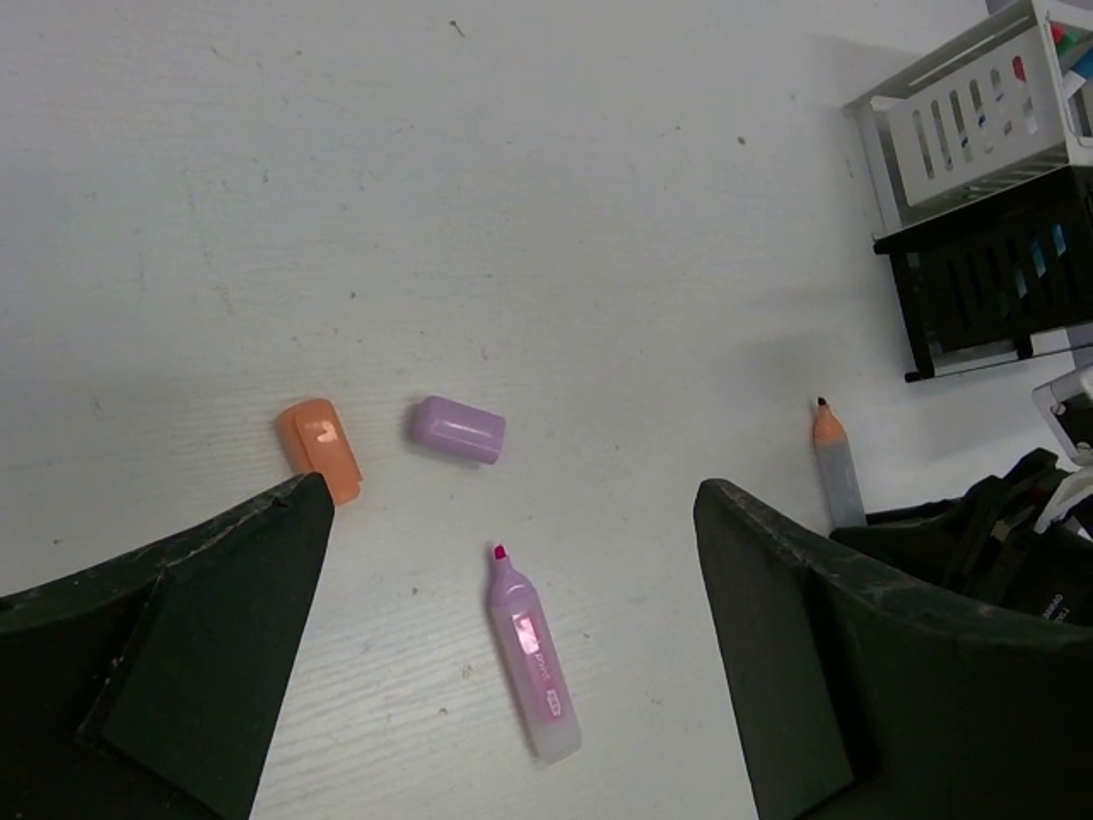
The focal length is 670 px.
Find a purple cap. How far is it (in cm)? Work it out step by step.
Location: (453, 427)
Edges: (415, 415), (501, 443)
Size in pixels = sqrt((501 - 415)^2 + (443 - 415)^2) = 90 px
Actual size: about 4.1 cm
Distance = focal length * actual size / size in pixels = 670 * 4.1 / 90 = 30.5 cm
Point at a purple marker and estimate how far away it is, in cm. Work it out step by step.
Location: (530, 653)
Edges: (495, 548), (562, 758)
Size in pixels = sqrt((562 - 495)^2 + (758 - 548)^2) = 220 px
Actual size: about 10.5 cm
Distance = focal length * actual size / size in pixels = 670 * 10.5 / 220 = 32.0 cm
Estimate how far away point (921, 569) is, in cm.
37.1
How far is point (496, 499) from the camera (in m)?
0.327
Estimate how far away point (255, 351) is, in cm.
28.4
